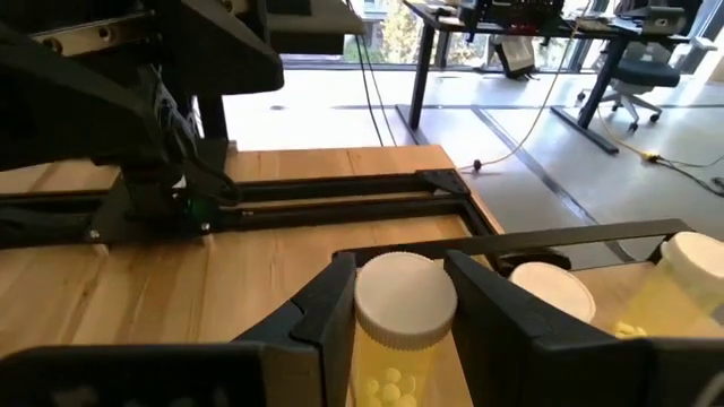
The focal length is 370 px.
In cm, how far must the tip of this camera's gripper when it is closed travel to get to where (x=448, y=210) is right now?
38.2

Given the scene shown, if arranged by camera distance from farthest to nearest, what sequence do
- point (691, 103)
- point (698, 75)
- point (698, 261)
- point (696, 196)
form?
point (698, 75), point (691, 103), point (696, 196), point (698, 261)

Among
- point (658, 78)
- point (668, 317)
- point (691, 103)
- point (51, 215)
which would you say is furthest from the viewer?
point (691, 103)

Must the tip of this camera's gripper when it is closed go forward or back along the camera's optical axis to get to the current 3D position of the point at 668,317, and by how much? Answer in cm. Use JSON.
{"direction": "forward", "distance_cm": 5.1}

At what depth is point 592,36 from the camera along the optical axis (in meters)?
2.088

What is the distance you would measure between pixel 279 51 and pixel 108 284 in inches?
19.55

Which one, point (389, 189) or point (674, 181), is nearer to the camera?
point (389, 189)

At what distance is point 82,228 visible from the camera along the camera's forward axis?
1.244 feet

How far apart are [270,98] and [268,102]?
0.057 meters

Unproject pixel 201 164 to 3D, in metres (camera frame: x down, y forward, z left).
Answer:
(-0.045, 0.415, 0.191)

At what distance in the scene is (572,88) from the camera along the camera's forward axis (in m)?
3.463

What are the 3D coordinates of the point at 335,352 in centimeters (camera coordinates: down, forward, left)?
(2.9, 7.0, 0.7)

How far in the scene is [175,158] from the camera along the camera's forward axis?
0.366 meters

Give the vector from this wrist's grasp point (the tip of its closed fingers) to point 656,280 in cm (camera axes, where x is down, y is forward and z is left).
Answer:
(1.5, 4.7, -11.3)

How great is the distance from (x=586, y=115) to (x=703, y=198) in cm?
96.8

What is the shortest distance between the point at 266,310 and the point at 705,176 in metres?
3.111

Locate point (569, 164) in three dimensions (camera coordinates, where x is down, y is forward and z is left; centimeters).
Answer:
(-25.6, 237.9, -130.8)

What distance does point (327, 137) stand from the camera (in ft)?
7.743

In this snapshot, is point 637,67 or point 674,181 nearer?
point 674,181

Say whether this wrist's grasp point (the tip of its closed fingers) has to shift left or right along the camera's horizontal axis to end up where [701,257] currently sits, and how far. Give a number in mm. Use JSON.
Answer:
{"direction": "right", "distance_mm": 118}

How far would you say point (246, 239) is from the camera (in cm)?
41.4

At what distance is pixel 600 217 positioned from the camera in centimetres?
194.2

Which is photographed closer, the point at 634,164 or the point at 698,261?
the point at 698,261

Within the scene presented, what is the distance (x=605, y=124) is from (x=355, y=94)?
2.041 metres

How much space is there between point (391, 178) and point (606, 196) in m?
2.093

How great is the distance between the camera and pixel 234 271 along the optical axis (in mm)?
376

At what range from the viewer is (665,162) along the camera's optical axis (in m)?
2.515
